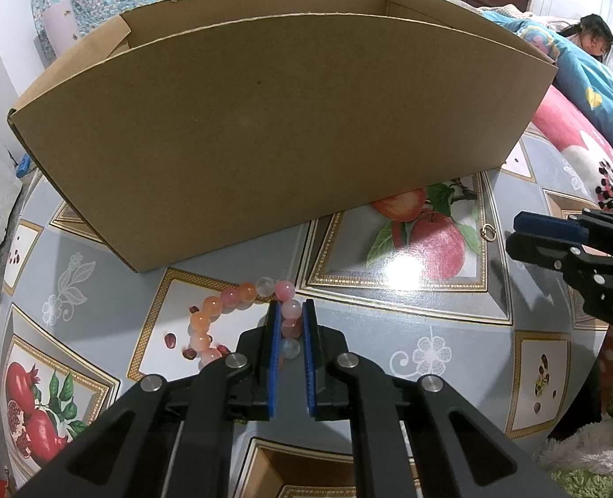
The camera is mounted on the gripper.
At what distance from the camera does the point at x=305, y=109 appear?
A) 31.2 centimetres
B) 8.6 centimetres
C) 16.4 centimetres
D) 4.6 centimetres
B) 8.6 centimetres

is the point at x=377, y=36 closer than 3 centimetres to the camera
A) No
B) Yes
A) No

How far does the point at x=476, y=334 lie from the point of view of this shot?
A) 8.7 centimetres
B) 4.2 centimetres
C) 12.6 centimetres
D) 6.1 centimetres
C) 12.6 centimetres

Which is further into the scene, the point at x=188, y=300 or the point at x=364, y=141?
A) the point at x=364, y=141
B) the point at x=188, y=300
B) the point at x=188, y=300

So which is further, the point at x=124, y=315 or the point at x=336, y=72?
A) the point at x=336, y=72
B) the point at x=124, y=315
B) the point at x=124, y=315

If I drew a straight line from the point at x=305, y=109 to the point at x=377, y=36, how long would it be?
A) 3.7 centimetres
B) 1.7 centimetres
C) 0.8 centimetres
A) 3.7 centimetres

